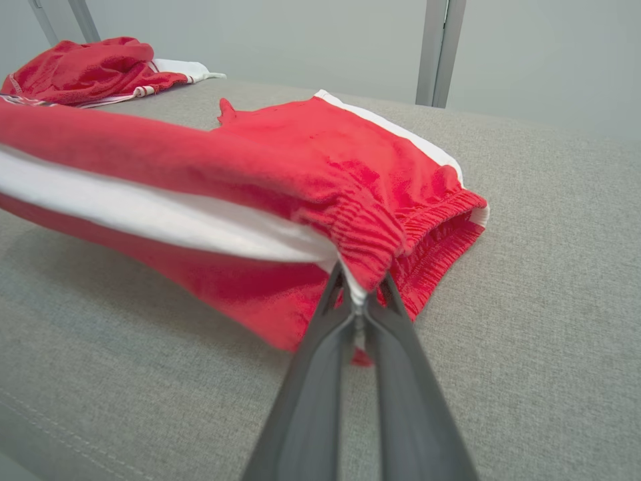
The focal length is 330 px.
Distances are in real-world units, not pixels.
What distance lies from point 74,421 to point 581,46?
2.608 feet

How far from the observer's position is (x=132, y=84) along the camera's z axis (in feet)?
1.468

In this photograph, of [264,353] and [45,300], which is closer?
[264,353]

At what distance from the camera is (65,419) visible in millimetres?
190

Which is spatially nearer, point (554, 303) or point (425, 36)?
point (554, 303)

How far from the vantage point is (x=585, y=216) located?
234mm

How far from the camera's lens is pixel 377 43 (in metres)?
0.651

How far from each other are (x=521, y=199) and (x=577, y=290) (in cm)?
8.8

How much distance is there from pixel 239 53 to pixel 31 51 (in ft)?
1.748

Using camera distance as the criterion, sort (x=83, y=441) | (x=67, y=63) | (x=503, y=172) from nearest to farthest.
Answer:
(x=83, y=441) → (x=503, y=172) → (x=67, y=63)

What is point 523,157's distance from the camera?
297 millimetres

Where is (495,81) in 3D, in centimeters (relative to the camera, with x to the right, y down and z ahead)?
(34.0, -30.8, 60.8)

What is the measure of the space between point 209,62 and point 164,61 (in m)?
0.364

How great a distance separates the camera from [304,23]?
0.688 meters

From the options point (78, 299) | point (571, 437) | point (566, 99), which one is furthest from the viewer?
point (566, 99)

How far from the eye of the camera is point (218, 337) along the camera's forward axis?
0.640 feet

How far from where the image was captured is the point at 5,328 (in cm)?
22.4

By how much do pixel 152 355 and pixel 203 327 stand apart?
0.031 m

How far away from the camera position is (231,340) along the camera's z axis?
192 millimetres

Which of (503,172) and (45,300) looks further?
(503,172)

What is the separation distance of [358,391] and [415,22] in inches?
26.45

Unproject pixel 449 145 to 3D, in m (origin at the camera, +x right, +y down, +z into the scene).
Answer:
(0.127, -0.093, 0.315)

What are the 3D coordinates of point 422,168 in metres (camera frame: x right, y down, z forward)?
(0.078, -0.054, 0.245)
